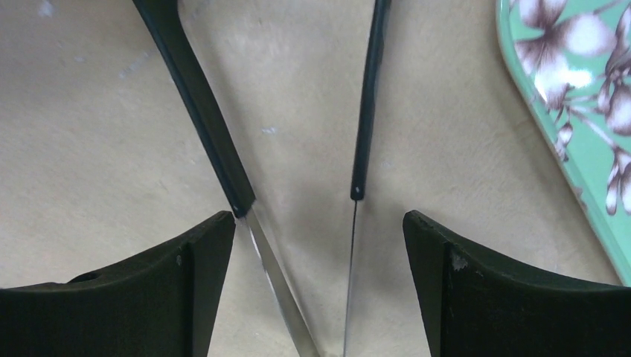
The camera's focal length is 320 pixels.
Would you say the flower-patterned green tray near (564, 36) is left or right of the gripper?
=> Right
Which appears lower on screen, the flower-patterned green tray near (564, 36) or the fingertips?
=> The fingertips
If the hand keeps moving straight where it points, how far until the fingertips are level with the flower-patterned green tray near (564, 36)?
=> 40 millimeters
